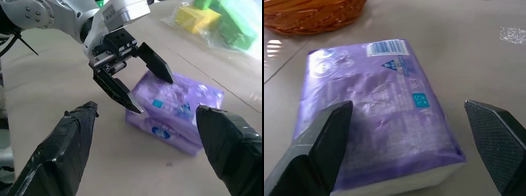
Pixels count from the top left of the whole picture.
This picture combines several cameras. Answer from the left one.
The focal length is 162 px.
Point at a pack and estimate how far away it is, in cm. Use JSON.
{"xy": [184, 110], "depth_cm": 20.5}
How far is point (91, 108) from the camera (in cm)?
9.5
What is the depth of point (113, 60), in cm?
21.1
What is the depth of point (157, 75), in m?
0.242
